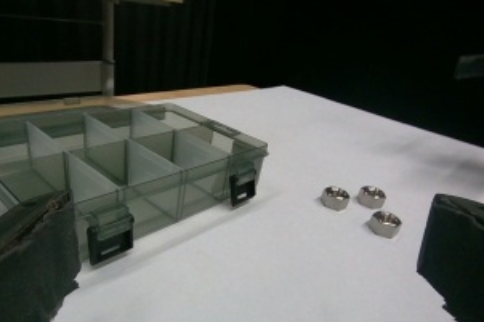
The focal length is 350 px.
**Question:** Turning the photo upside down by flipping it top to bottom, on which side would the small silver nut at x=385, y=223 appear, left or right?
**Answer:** Right

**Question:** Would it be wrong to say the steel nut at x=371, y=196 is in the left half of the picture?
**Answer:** Yes

